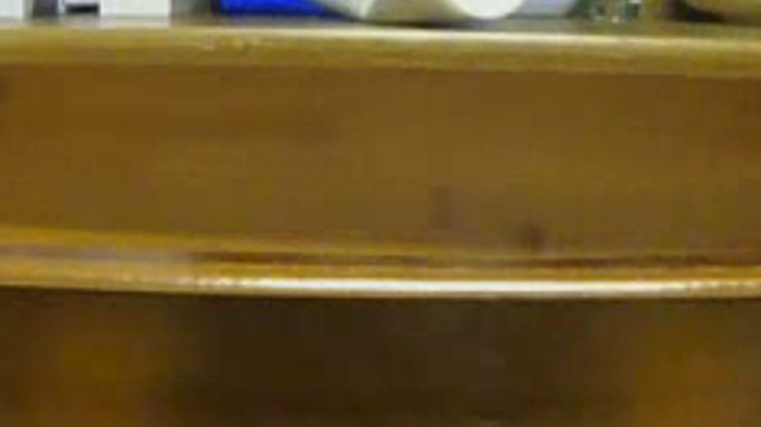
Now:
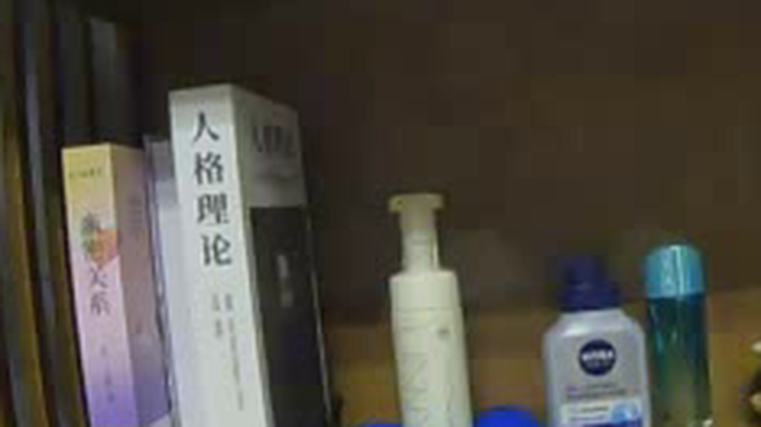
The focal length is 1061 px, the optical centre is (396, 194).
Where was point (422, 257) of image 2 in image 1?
out of view
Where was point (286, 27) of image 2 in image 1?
out of view
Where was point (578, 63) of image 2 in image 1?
out of view
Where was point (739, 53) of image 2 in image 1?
out of view
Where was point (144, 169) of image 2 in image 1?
out of view
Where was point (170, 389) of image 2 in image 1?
out of view
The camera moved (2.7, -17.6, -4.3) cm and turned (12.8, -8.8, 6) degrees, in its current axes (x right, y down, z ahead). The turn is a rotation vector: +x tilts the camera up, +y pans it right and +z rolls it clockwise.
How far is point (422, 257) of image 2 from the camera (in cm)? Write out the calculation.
Match in image 1: out of view, so can't triangulate
Depth by eye ≈ 65.5 cm
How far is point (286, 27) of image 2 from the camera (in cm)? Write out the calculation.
Match in image 1: out of view, so can't triangulate
Depth by eye ≈ 77.4 cm
